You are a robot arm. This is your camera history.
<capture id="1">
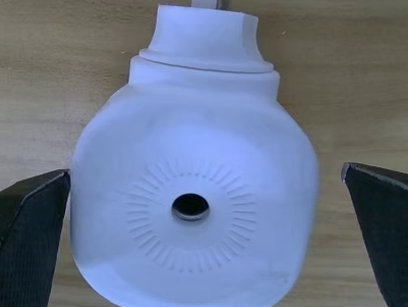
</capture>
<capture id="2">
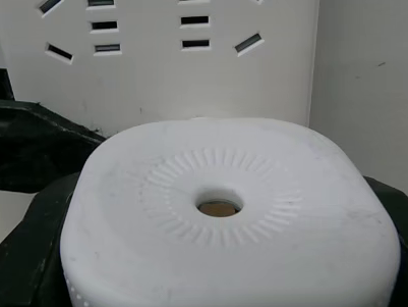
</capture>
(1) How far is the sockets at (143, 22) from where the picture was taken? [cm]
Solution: 9
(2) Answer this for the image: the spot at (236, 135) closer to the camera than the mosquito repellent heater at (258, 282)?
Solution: No.
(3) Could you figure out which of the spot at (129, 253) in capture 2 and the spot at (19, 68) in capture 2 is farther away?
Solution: spot at (19, 68) in capture 2
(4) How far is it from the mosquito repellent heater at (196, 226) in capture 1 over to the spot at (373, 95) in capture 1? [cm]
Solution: 7
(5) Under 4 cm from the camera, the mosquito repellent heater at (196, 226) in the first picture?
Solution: No.
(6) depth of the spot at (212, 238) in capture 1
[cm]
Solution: 9
